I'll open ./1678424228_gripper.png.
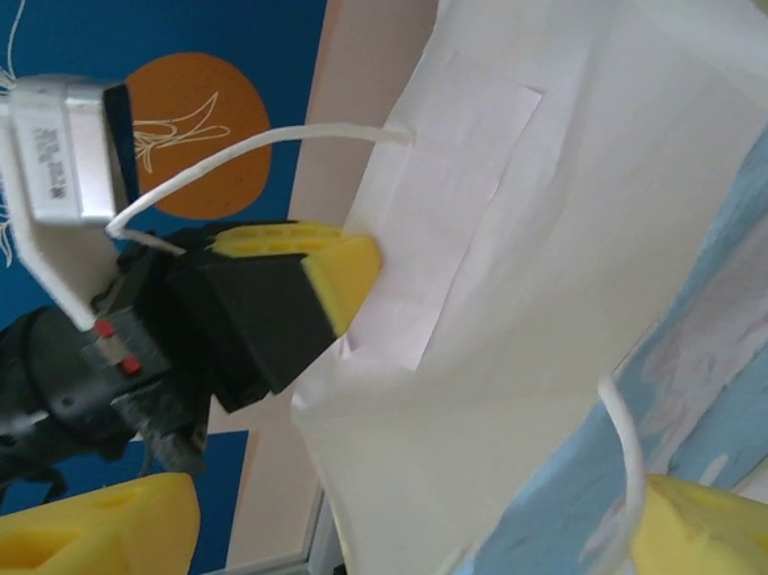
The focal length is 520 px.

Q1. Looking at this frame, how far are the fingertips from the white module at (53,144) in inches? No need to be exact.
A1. 6 inches

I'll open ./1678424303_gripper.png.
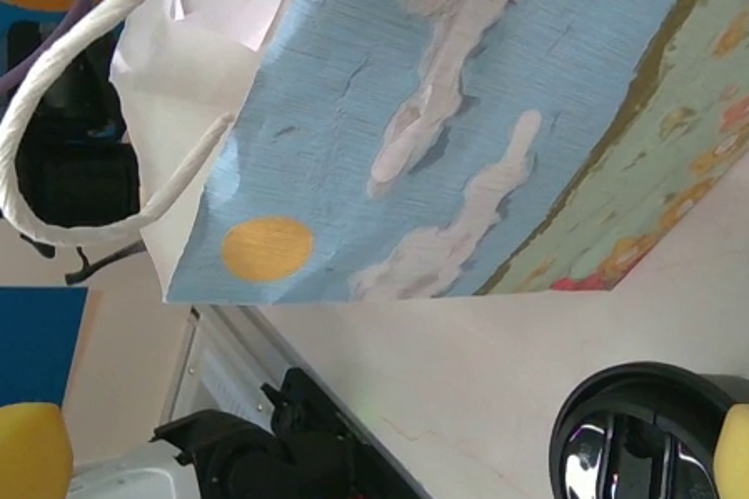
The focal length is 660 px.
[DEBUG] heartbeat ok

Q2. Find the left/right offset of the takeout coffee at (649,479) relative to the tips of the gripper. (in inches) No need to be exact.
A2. Right 4 inches

